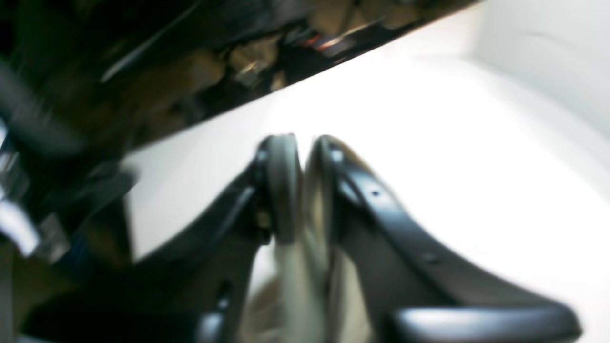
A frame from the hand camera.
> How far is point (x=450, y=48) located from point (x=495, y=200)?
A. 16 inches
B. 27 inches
A
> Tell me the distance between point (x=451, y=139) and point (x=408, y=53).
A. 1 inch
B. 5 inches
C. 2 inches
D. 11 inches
D
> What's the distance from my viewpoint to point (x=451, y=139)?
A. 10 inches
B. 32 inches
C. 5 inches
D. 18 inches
D
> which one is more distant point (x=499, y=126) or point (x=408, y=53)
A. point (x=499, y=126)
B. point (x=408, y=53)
B
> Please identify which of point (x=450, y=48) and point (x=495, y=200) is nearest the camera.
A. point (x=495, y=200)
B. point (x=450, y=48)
A
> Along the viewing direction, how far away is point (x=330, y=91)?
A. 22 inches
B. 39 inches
A
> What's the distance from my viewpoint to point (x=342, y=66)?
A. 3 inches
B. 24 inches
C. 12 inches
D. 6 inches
B
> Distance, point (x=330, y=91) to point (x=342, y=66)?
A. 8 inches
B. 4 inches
B
